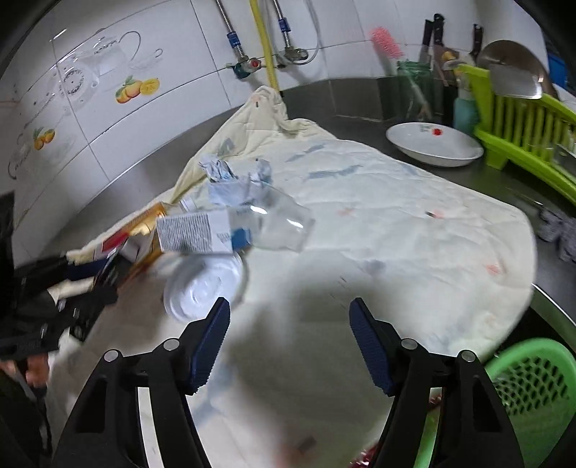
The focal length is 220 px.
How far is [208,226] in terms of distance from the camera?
203 mm

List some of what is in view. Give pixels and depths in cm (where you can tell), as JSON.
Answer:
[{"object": "green mesh basket", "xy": [532, 388]}, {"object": "white plastic lid", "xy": [205, 284], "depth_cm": 22.9}]

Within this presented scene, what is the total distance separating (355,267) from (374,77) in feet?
1.682

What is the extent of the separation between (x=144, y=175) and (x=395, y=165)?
483 mm

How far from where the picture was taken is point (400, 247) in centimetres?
19.2

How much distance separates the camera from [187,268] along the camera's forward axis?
236 mm

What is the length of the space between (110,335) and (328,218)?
1.064 ft

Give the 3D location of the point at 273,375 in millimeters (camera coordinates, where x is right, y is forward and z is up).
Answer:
(-10, 146, -98)

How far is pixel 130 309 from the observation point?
9.11 inches

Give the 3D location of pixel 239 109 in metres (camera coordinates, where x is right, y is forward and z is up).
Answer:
(-0.103, 0.414, 0.297)

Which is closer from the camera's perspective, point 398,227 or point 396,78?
point 398,227

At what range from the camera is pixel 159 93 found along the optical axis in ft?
1.075

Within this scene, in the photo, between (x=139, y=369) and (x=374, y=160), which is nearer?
(x=139, y=369)

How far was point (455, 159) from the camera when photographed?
0.243 meters

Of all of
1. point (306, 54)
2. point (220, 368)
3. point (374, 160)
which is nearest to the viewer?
point (220, 368)

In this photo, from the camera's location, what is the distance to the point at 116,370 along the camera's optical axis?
0.172ft

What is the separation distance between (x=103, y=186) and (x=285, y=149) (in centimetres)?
41.5

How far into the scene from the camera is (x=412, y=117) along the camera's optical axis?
0.439m
